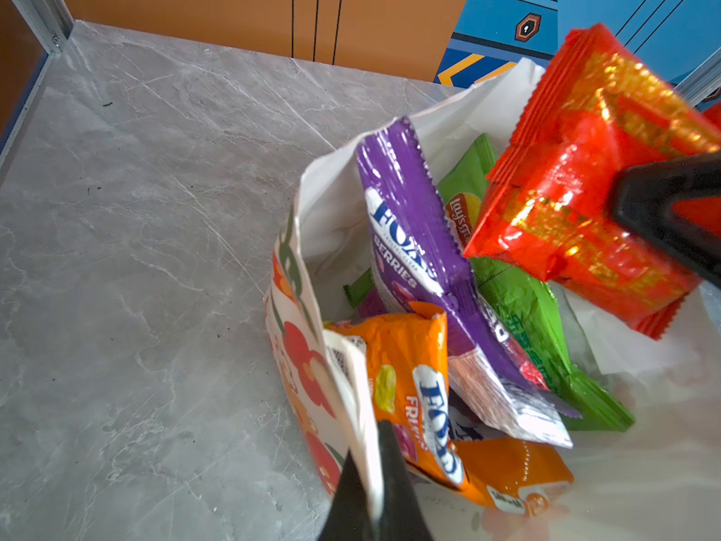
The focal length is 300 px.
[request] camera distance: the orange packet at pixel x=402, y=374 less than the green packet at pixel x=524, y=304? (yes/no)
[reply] yes
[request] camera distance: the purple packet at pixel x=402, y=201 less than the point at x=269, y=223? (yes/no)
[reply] yes
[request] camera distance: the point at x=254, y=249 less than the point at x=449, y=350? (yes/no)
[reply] no
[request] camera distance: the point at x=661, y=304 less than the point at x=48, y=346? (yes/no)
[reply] yes
